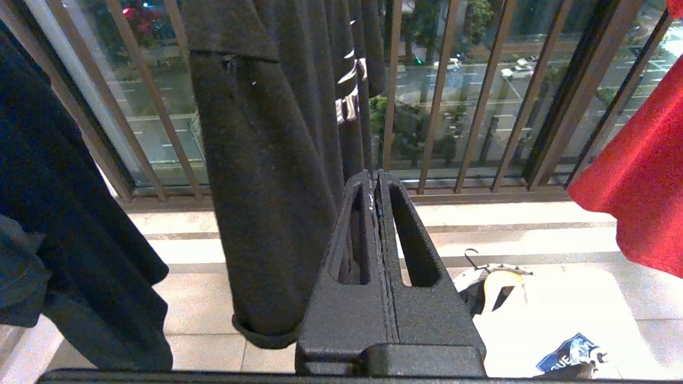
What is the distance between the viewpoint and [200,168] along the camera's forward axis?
1.236 m

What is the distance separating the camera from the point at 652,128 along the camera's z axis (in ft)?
1.730

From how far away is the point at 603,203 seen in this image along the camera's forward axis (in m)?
0.632

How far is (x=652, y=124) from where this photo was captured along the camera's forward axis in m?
0.524

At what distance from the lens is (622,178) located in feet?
1.959
